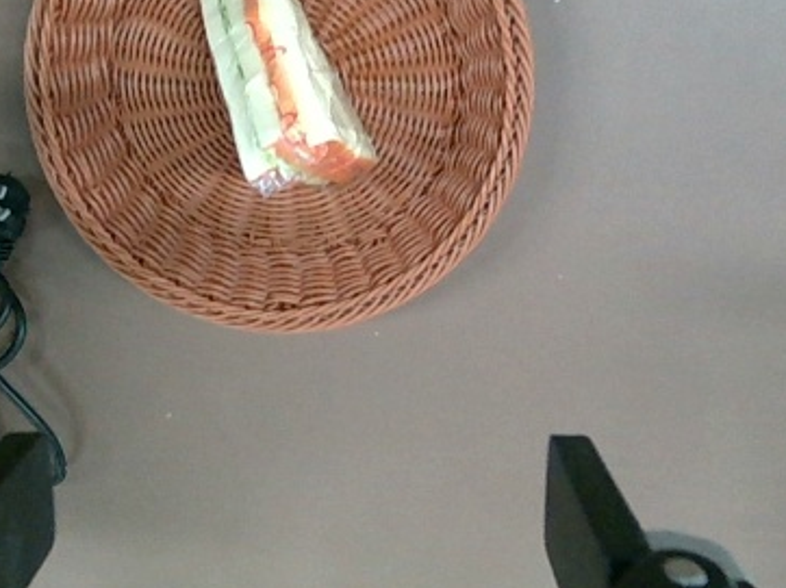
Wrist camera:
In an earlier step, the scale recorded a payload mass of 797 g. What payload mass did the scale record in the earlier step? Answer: The scale recorded a payload mass of 797 g.
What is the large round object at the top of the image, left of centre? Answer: A woven wicker basket
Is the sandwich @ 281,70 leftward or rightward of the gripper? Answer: Left
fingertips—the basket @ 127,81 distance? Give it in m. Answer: 0.404 metres
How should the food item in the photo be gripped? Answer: Gently, to avoid crushing it
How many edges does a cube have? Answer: A cube has twelve edges.
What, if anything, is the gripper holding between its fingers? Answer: The gripper is not holding anything between its fingers.
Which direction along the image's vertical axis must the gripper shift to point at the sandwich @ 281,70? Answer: Up
